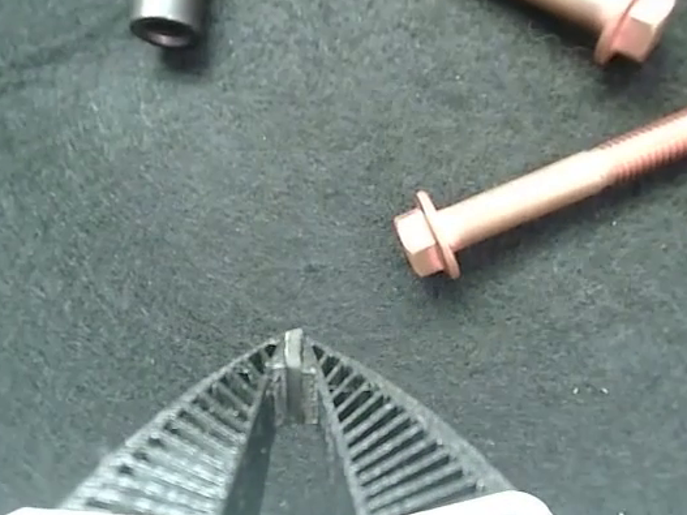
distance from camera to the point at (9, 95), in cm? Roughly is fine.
It's 17 cm away.
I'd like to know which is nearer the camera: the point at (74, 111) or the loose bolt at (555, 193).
It's the loose bolt at (555, 193).
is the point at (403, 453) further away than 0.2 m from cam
no
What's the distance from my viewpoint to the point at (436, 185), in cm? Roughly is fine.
14 cm from the camera.
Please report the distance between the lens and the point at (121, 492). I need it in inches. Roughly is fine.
Roughly 3 in.
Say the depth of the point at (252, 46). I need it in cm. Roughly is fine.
Its depth is about 16 cm.
